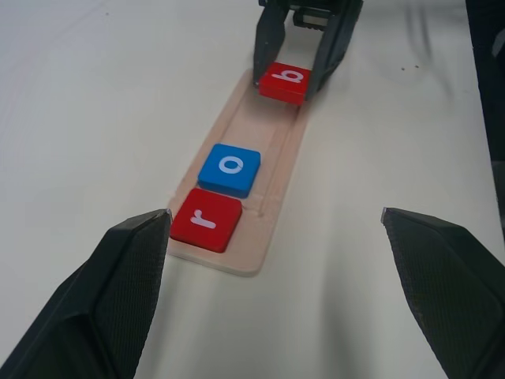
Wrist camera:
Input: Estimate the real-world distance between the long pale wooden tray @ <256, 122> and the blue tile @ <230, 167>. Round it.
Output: 0.05 m
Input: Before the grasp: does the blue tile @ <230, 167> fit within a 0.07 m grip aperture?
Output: Yes.
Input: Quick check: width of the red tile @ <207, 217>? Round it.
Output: It measures about 0.03 m.
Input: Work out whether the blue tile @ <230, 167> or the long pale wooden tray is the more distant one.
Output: It would be the long pale wooden tray.
